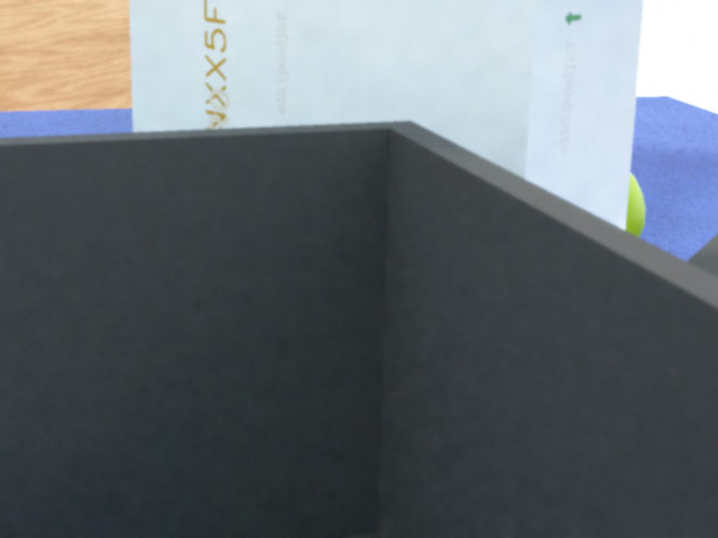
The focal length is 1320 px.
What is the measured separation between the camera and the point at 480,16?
38.6 cm

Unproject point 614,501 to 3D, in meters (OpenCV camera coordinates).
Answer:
(0.047, 0.043, 0.244)

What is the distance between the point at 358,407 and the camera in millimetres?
364

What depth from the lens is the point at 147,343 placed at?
1.112 ft

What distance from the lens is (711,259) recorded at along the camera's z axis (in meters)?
0.628

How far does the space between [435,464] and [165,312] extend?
7.9 cm

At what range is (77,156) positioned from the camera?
12.57 inches

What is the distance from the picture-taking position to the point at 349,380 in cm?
36.1

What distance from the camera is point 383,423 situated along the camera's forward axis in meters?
0.366

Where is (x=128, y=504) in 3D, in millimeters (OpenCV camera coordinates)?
(-61, 63, 350)

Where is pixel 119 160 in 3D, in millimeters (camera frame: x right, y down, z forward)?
(-59, -27, 323)

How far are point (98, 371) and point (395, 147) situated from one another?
0.313 ft

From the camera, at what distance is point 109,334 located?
0.335 m

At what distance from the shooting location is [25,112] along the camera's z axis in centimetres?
100.4

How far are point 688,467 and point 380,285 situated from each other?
14.7cm
